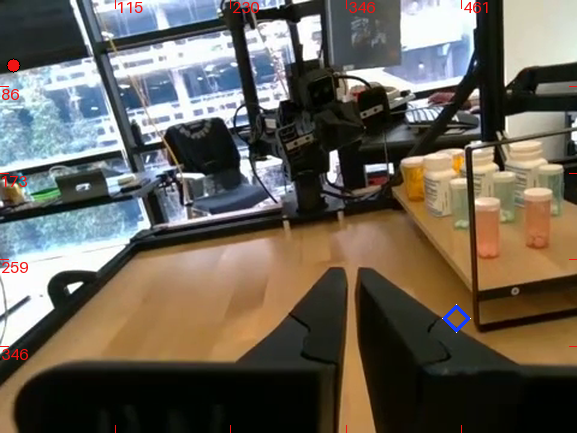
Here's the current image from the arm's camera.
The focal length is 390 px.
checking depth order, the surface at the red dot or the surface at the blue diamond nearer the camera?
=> the surface at the blue diamond
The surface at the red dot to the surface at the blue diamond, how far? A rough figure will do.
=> 3784 millimetres
